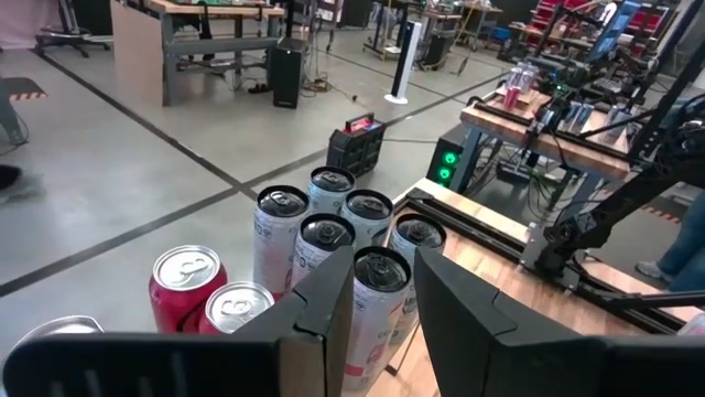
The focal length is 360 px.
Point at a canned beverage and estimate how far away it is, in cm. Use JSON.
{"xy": [380, 268], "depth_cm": 31.0}
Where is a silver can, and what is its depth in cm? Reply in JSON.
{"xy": [368, 208], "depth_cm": 38.2}
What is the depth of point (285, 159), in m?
2.753
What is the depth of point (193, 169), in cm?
242.9
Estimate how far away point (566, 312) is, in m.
0.735
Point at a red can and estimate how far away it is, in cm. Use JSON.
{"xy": [190, 275], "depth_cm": 30.5}
